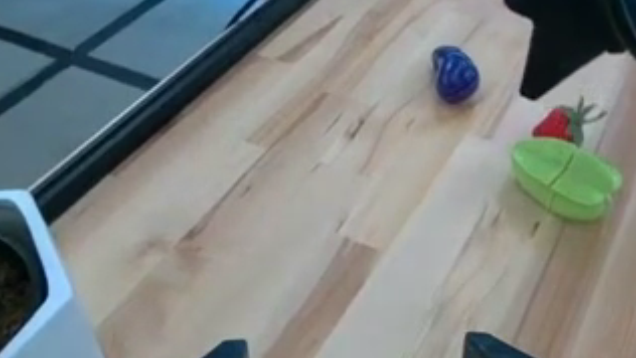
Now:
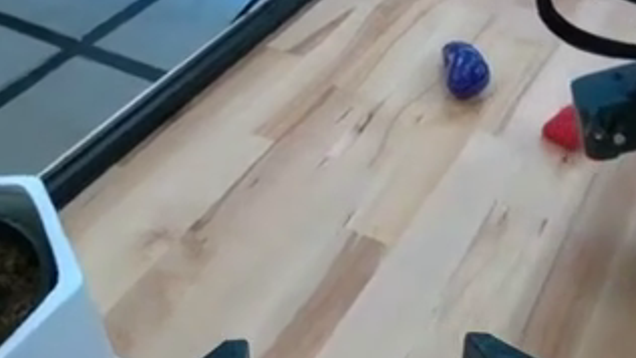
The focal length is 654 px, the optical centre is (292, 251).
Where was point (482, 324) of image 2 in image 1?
[477, 324]
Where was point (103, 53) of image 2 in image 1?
[97, 62]
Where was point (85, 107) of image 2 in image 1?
[79, 117]
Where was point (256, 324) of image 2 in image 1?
[252, 330]
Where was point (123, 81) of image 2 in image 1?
[118, 90]
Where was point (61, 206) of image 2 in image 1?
[53, 218]
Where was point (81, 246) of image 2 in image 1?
[74, 257]
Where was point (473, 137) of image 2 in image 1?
[464, 141]
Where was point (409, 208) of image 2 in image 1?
[401, 213]
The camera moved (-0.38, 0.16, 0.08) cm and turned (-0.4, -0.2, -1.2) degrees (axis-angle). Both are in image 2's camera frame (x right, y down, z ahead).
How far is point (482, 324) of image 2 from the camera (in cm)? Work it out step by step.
In image 1: (477, 324)
Lens distortion: small
Without the rotation = (477, 324) rotated by (0.4, 0.2, 1.2) degrees = (478, 323)
Parallax in x = 478 - 482 = -4 px, too small to triangulate
Depth: about 40.6 cm
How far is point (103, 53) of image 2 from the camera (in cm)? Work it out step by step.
In image 1: (97, 62)
Lens distortion: small
Without the rotation = (97, 62) rotated by (0.4, 0.2, 1.2) degrees = (103, 53)
Parallax in x = 103 - 103 = 0 px, too small to triangulate
Depth: about 227.7 cm
